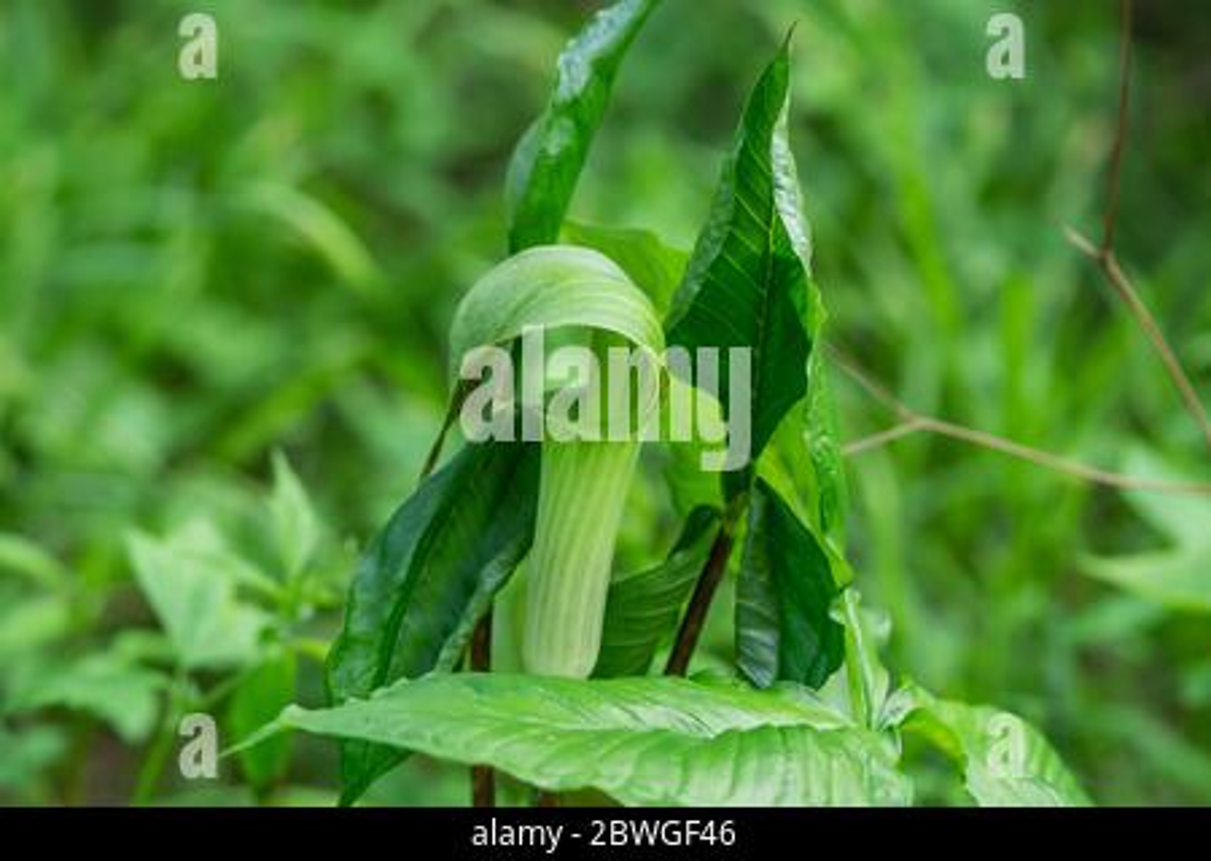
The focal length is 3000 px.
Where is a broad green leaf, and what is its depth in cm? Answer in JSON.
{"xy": [631, 738], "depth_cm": 59.2}
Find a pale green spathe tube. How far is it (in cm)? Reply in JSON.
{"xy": [569, 461], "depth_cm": 64.7}
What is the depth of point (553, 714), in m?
0.598
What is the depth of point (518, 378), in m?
0.659
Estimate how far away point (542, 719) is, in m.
0.594
